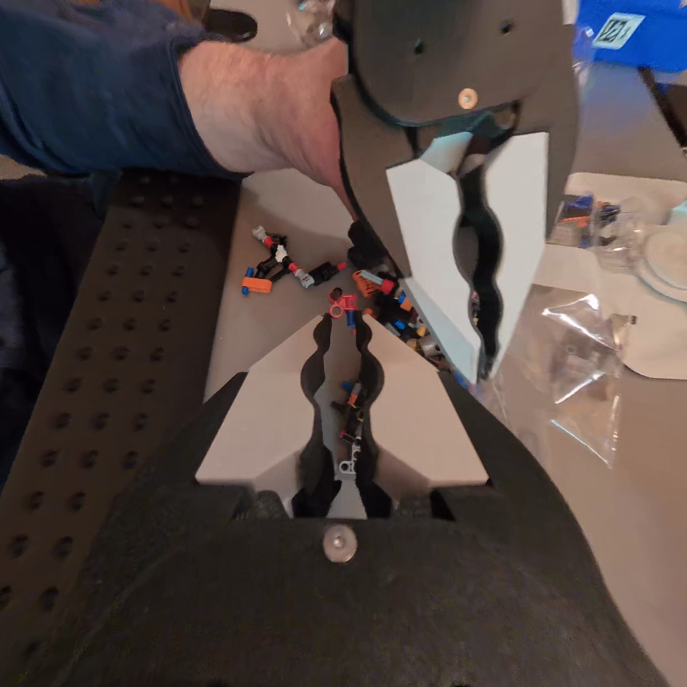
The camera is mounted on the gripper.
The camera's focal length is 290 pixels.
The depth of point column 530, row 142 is 4.3 in.
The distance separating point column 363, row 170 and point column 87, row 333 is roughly 8.2 in.
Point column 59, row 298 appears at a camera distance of 9.8 in.
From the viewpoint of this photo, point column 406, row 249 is 4.5 in away.
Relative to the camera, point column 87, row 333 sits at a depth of 7.7 in.
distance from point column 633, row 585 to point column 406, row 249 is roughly 10.3 in
